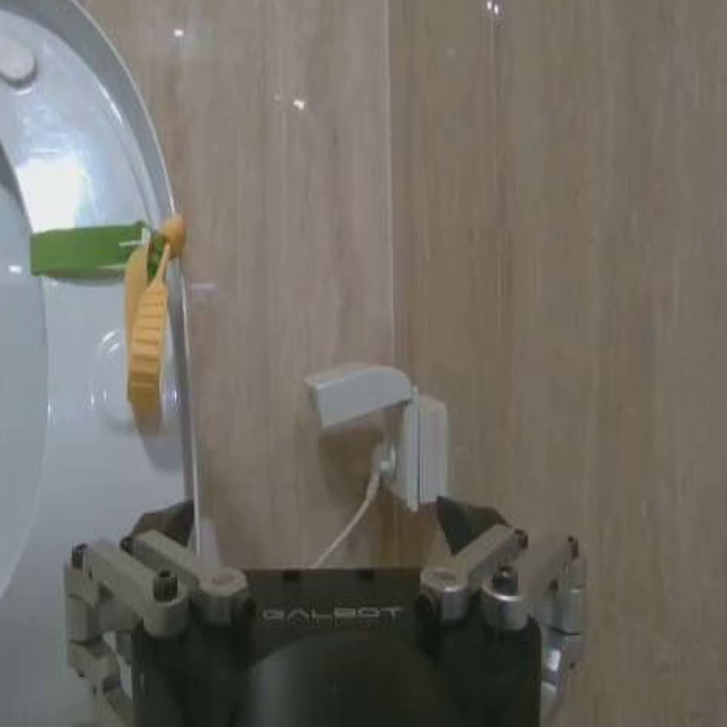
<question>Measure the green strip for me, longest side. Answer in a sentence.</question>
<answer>The overall length of the green strip works out to 6.6cm.</answer>
